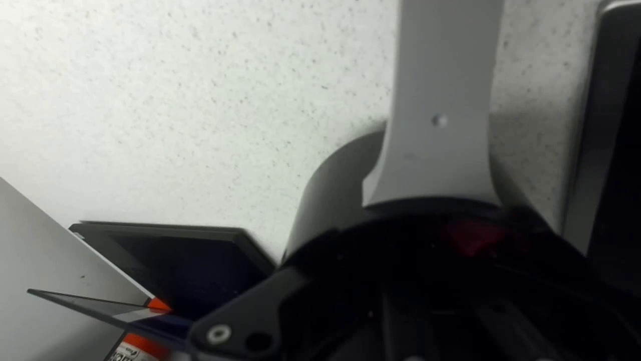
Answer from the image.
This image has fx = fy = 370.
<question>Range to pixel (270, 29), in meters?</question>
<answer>Approx. 0.170 m.</answer>
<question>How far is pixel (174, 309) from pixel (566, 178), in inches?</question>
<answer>Approx. 25.8 in.</answer>
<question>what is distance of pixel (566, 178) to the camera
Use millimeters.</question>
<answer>Approx. 165 mm.</answer>
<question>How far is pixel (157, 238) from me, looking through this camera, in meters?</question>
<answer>Approx. 0.416 m.</answer>
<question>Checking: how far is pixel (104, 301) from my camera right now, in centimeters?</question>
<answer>Approx. 52.2 cm.</answer>
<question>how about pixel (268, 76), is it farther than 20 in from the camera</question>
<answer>Nope.</answer>
